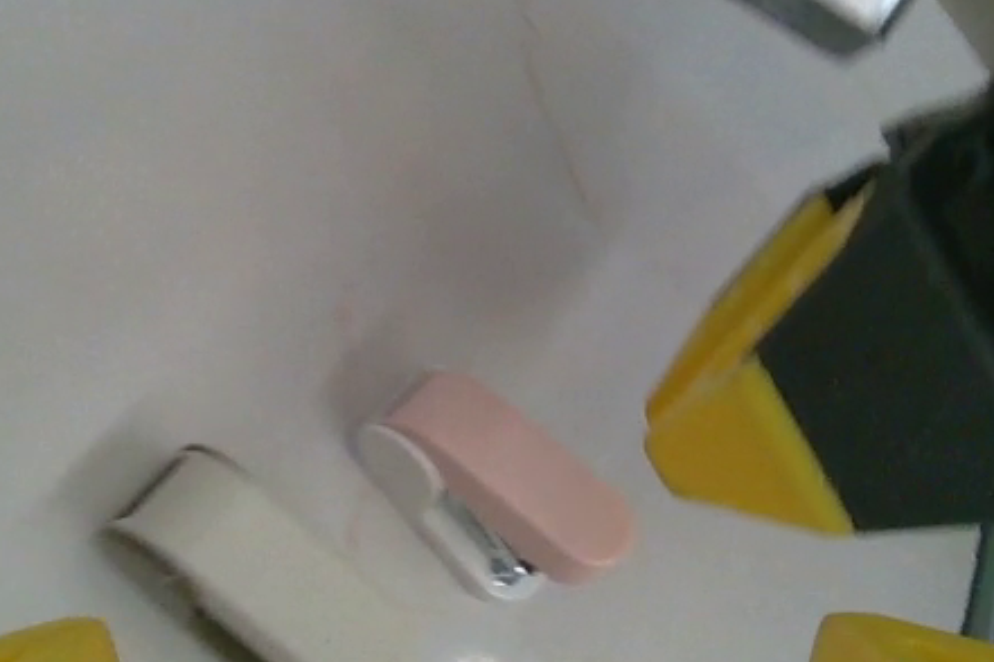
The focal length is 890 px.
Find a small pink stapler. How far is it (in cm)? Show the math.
Position in the image: (501, 501)
Edges: (410, 389), (577, 582)
Size in the image = √((577 − 410)² + (582 − 389)²) = 255 px
Actual size ≈ 6.0 cm
Depth = focal length × actual size / size in the image = 890 × 6.0 / 255 = 20.9 cm
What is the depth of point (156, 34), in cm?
23.5
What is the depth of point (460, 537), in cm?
22.9
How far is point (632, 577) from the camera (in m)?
0.267
